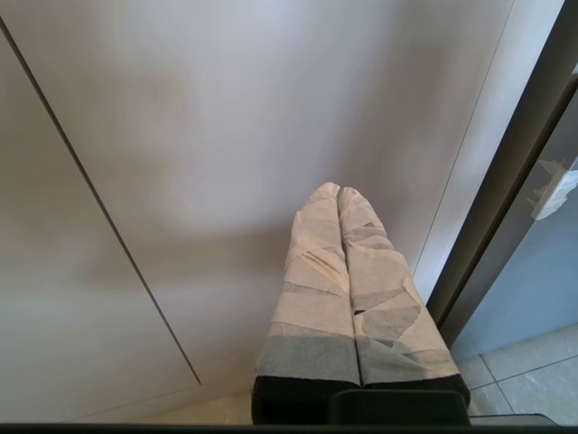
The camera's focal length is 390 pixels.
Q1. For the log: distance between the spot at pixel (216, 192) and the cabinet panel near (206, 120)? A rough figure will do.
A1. 4 inches

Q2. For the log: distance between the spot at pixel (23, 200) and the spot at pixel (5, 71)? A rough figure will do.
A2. 5 inches

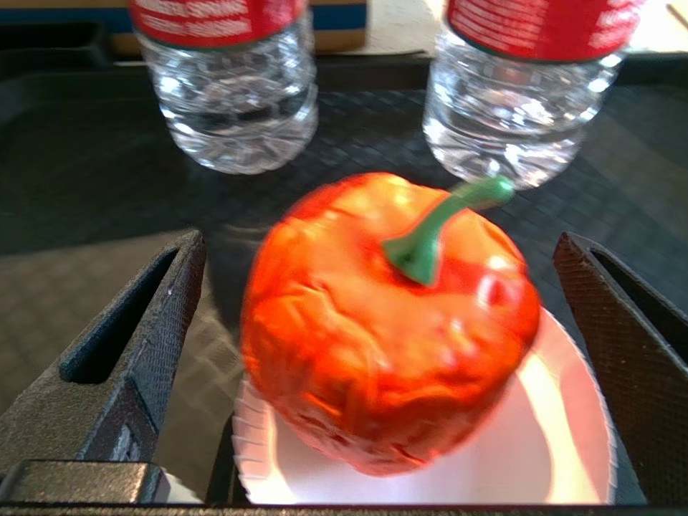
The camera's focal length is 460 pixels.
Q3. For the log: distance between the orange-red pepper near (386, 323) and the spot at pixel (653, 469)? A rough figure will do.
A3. 2 inches

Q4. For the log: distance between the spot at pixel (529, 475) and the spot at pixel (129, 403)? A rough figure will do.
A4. 5 inches

